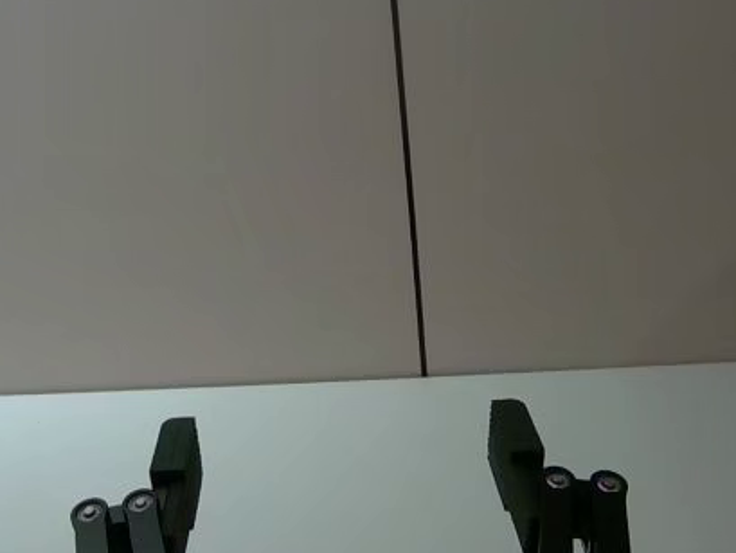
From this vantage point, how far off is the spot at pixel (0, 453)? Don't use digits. fifty-three centimetres
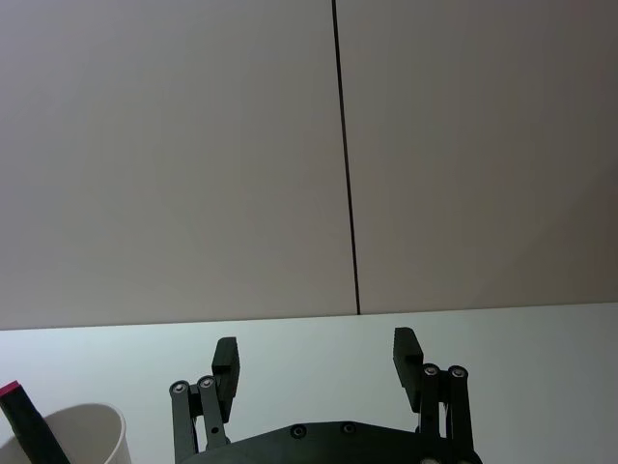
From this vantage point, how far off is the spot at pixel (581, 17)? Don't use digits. thirty-seven centimetres
